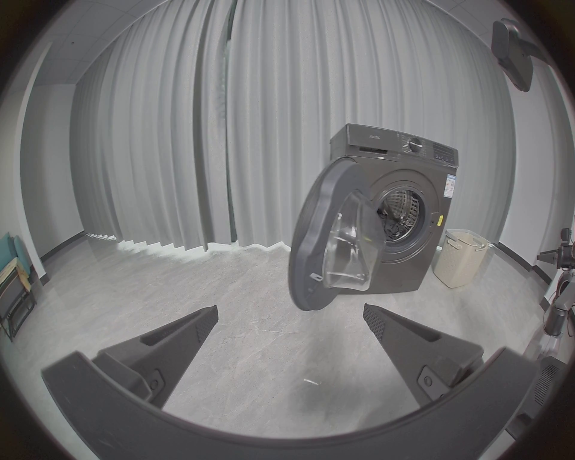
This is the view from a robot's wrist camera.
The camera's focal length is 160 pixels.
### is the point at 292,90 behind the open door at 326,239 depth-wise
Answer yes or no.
yes

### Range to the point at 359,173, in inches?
14.3 inches

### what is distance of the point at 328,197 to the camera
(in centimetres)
28.8 centimetres

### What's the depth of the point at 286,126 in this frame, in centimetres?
94.7 centimetres

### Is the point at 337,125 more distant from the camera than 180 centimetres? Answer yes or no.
no

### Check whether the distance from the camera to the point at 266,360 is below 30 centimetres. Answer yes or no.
no

